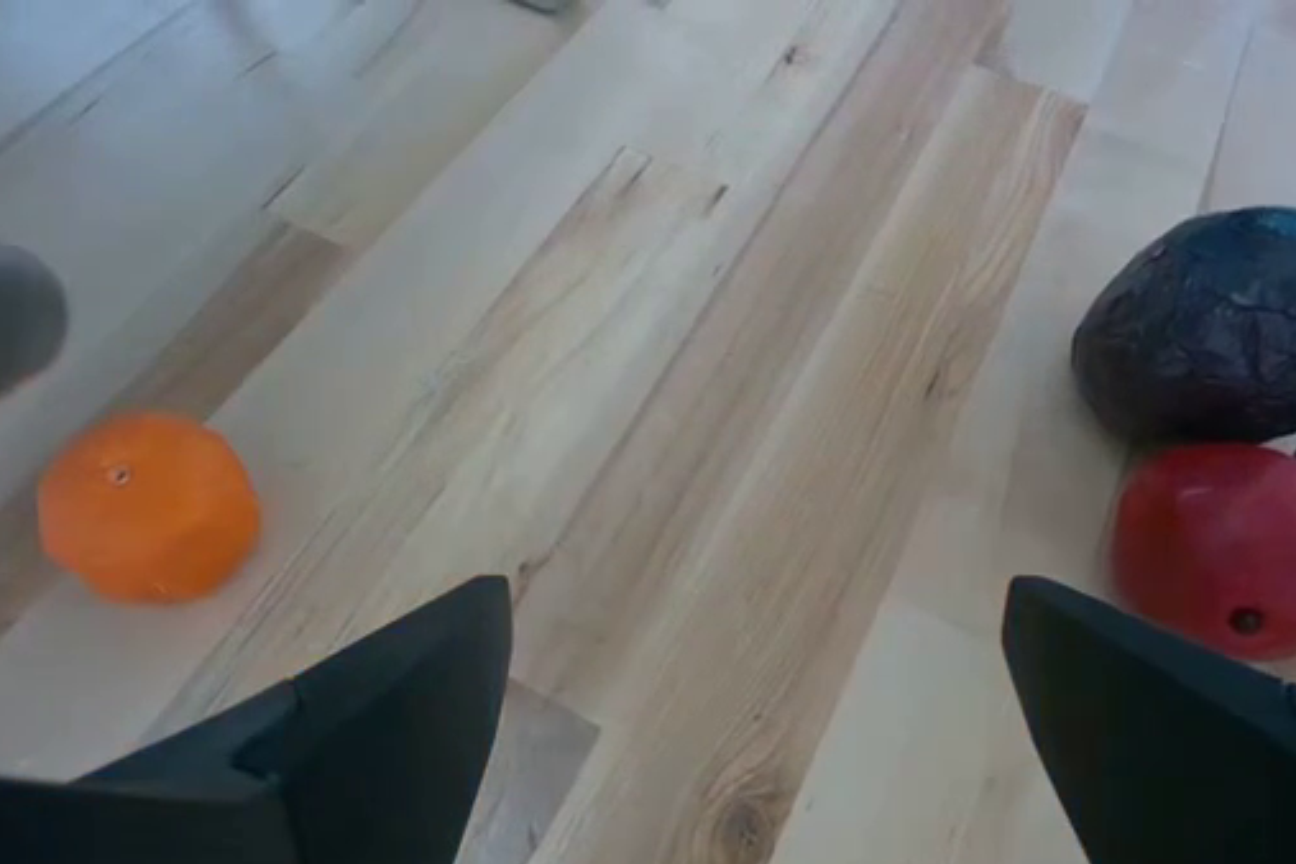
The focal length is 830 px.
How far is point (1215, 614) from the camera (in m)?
0.167
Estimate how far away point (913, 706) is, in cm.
19.0
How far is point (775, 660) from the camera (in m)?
0.194
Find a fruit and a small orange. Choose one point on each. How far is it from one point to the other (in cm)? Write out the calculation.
Fruit: pixel (1241, 550), depth ≈ 16.5 cm
Small orange: pixel (149, 507), depth ≈ 17.8 cm
Offset in the image plane ≈ 22.8 cm
Depth offset = 17.8 - 16.5 = 1.3 cm
Total distance = √(offset in the image plane² + depth offset²) = √(22.8² + 1.3²) = 22.8 cm
